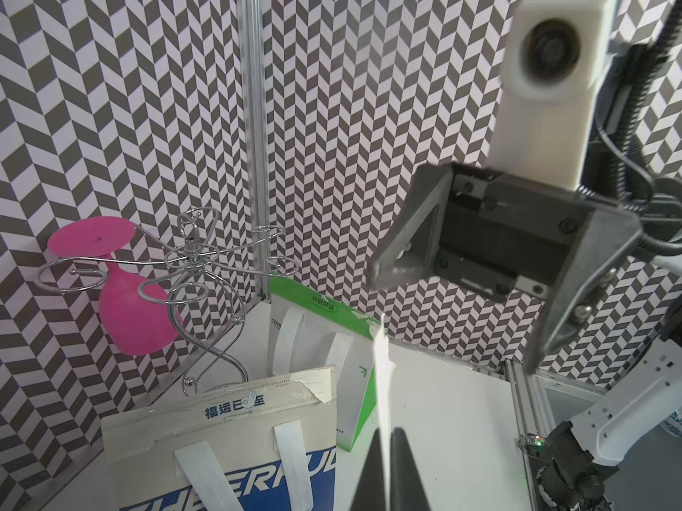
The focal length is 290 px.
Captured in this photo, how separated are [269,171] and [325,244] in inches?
8.25

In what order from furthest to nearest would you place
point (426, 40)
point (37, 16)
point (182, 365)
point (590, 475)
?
1. point (182, 365)
2. point (426, 40)
3. point (590, 475)
4. point (37, 16)

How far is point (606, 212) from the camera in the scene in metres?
0.12

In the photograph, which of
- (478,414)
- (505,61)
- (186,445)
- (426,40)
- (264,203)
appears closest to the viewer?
(505,61)

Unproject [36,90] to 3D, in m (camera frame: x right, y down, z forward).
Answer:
(-0.315, -0.160, 0.359)

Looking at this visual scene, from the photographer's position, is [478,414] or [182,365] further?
[182,365]

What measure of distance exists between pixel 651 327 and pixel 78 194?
106.8cm

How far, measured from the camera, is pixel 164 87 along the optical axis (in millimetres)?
481

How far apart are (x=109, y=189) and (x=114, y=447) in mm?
328

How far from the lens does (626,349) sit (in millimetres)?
596

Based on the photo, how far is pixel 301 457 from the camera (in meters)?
0.30

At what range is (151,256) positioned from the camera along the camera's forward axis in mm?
527

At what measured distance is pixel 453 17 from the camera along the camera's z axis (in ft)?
1.62

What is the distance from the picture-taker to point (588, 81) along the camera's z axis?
0.367ft

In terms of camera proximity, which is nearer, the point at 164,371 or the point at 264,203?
the point at 164,371

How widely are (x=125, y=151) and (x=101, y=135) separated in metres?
0.03

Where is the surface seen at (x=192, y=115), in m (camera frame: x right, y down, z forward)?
(-0.245, -0.220, 0.539)

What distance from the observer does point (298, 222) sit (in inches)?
29.87

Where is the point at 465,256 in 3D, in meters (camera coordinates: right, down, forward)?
(0.082, 0.001, 0.177)

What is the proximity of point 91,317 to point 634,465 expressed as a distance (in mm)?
997

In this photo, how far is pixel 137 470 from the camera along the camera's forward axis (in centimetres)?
25.9

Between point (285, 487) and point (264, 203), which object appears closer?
point (285, 487)

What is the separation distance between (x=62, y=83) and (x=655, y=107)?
2.739ft
